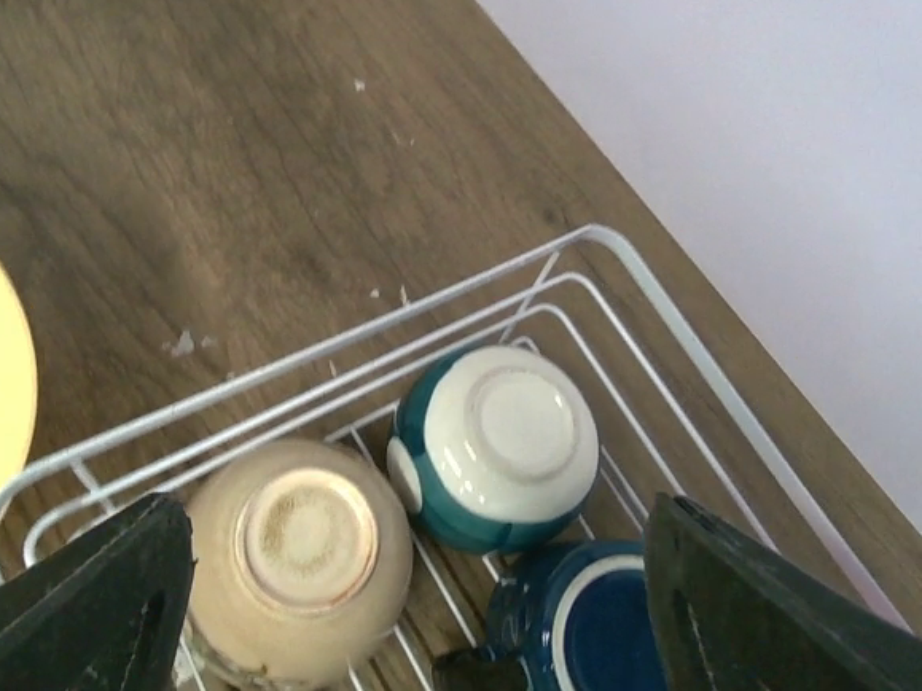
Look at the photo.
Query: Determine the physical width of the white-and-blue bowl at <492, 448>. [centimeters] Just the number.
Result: 10.7
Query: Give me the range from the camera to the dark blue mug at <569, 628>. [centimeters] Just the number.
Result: 24.3
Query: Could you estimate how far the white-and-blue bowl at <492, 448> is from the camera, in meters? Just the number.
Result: 0.295
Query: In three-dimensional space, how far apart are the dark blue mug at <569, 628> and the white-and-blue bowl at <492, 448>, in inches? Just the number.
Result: 3.3
